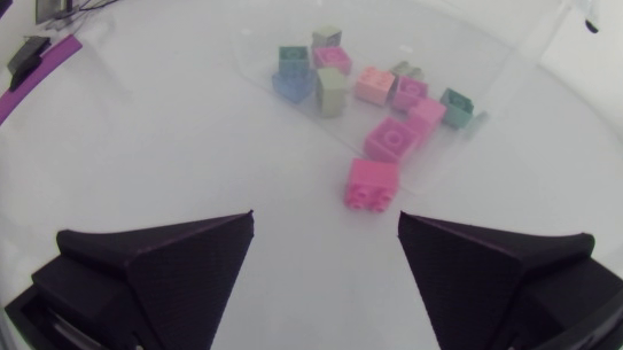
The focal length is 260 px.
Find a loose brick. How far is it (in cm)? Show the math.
Pixel: (372, 183)
Edge pixels: (346, 182), (397, 190)
Size in the image = sqrt((397 - 346)^2 + (190 - 182)^2) = 52 px
Real size ≈ 3.3 cm
Distance = focal length * real size / size in the image = 260 * 3.3 / 52 = 16.5 cm
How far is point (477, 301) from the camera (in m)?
0.051
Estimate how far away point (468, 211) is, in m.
0.188
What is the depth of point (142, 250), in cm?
4.3
